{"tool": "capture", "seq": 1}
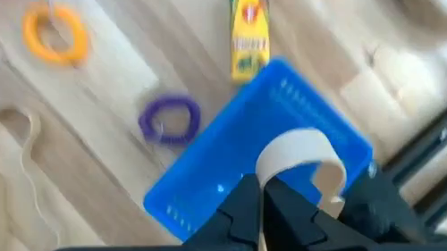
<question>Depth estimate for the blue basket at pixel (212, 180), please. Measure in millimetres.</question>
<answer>270</answer>
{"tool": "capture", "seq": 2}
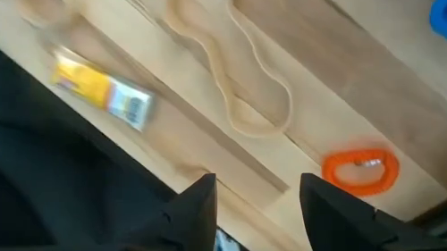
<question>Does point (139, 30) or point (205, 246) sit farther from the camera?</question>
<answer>point (139, 30)</answer>
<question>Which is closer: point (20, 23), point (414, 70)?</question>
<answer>point (414, 70)</answer>
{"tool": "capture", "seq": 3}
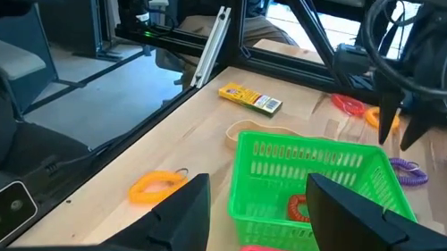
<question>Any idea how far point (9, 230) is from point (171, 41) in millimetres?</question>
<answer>469</answer>
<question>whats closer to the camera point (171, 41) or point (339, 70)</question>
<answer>point (339, 70)</answer>
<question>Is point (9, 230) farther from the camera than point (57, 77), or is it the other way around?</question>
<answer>point (57, 77)</answer>
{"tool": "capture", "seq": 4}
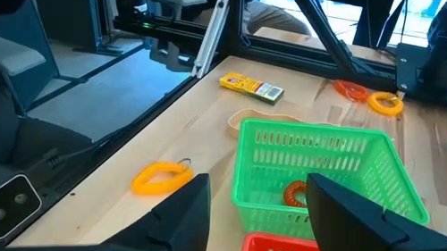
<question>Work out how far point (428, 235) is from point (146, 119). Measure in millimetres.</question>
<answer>370</answer>
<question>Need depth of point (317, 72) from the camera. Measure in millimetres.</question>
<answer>506</answer>
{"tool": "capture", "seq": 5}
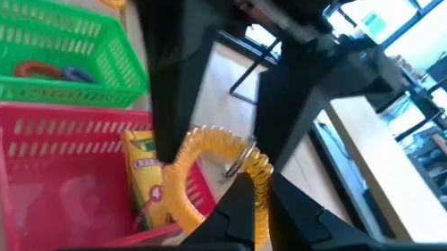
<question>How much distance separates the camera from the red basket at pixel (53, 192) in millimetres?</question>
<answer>233</answer>
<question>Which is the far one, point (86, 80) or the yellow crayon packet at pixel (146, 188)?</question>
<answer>point (86, 80)</answer>
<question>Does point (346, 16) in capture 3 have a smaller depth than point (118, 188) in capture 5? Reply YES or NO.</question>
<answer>NO</answer>
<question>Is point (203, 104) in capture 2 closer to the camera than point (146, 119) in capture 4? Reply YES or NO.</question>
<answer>YES</answer>
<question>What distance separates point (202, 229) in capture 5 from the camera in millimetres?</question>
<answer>64</answer>
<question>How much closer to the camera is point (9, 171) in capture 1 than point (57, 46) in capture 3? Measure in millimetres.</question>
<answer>2514</answer>
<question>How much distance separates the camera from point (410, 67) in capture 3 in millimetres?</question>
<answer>262</answer>
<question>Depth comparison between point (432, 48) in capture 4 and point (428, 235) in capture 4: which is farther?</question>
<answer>point (432, 48) in capture 4</answer>
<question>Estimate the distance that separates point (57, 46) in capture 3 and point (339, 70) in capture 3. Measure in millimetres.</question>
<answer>3060</answer>
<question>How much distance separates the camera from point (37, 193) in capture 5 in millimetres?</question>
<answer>225</answer>
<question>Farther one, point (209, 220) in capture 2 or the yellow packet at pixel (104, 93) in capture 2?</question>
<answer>yellow packet at pixel (104, 93) in capture 2</answer>
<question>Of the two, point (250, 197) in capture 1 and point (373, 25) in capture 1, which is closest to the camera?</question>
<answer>point (250, 197) in capture 1</answer>
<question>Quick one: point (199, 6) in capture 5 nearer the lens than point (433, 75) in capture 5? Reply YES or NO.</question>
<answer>YES</answer>
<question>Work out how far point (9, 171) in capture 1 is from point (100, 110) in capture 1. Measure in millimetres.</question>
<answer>92</answer>
